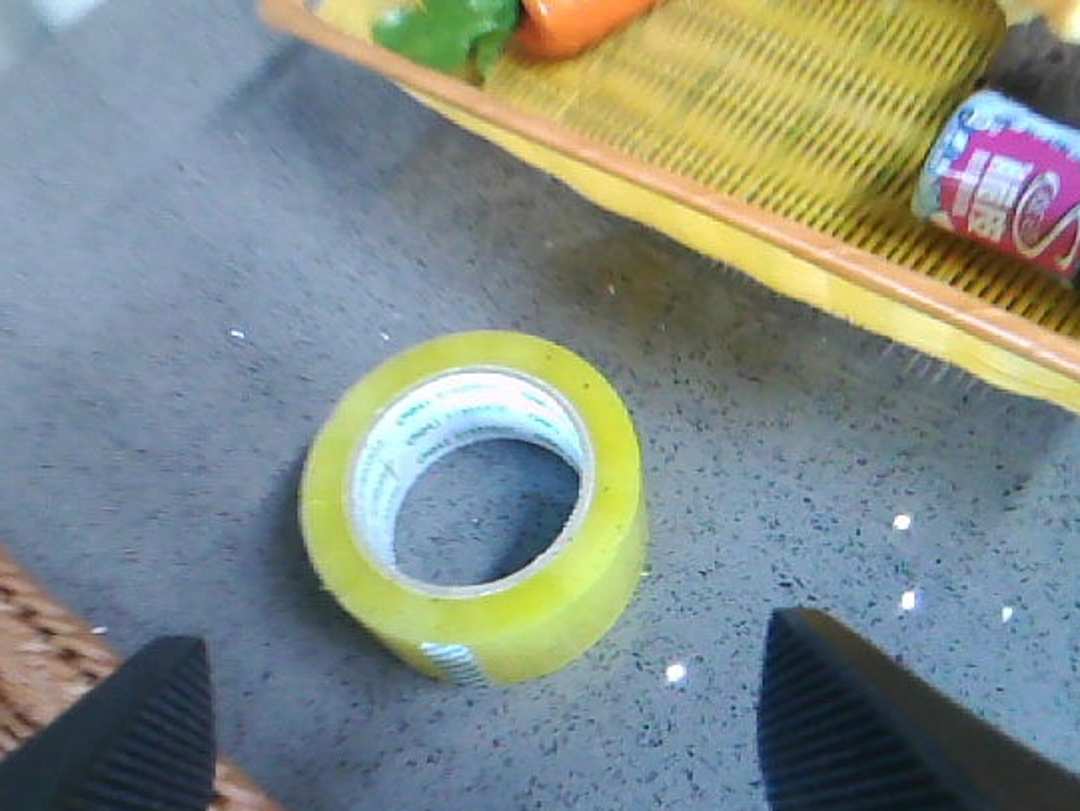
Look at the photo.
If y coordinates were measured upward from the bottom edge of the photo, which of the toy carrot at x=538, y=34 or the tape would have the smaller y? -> the tape
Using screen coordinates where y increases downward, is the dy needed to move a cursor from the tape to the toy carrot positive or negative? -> negative
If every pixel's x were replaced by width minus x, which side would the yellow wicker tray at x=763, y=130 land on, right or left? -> left
